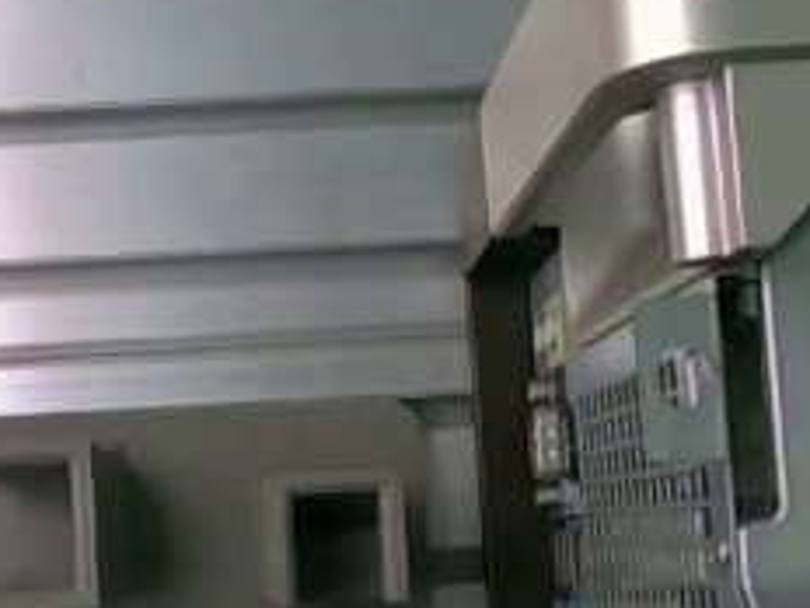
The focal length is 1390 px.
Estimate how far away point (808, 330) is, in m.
0.203
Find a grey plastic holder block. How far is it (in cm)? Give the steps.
Pixel: (333, 529)
Endpoints: (263, 539), (406, 539)
Size in pixels = 406 - 263 = 143 px
Actual size ≈ 3.2 cm
Depth = focal length · actual size / size in pixels = 1390 · 3.2 / 143 = 31.1 cm
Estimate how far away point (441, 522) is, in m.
0.356
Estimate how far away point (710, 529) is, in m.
0.213
